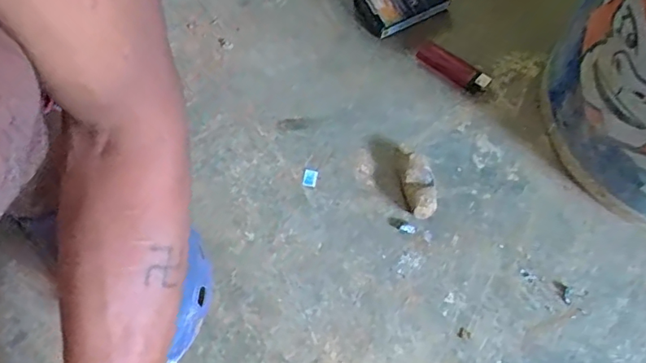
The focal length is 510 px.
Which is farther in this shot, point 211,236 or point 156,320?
point 211,236

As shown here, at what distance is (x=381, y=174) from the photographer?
483 millimetres

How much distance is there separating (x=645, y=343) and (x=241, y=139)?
1.315ft

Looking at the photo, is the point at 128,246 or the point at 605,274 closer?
the point at 128,246

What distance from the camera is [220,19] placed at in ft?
1.820

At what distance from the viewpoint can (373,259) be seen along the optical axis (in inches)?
18.16

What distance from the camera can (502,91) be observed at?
529 millimetres

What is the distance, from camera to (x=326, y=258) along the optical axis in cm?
46.0

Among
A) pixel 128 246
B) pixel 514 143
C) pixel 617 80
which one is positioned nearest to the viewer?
pixel 128 246

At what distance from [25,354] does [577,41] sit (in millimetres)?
536

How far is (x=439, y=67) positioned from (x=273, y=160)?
19.8 centimetres

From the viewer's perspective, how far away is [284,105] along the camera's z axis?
52.0 centimetres

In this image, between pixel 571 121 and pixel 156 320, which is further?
pixel 571 121

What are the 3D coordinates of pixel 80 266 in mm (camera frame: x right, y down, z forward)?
(-135, 48, 288)

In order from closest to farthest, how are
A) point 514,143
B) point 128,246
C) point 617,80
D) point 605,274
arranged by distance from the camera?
point 128,246
point 617,80
point 605,274
point 514,143

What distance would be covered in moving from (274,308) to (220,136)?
17.7 cm

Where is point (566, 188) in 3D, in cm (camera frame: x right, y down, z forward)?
(22.7, 0.6, 47.9)

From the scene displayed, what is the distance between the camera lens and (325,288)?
17.70 inches

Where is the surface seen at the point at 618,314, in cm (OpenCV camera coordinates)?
(25.6, 11.5, 44.5)

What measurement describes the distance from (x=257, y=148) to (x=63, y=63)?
0.286m

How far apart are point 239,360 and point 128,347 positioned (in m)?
0.154

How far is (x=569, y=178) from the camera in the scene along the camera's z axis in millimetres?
483

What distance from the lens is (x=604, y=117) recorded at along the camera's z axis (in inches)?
16.58
